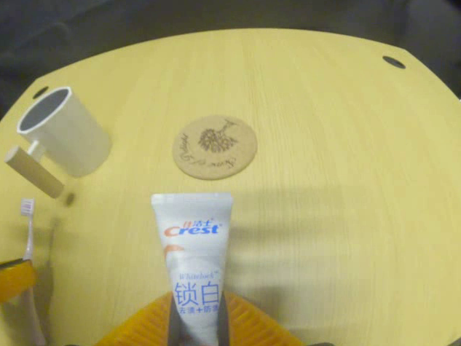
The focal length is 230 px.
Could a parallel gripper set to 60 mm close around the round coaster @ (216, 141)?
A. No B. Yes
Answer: A. No
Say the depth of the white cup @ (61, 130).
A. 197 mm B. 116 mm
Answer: A. 197 mm
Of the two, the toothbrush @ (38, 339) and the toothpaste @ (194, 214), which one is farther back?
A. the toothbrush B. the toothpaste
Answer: A. the toothbrush
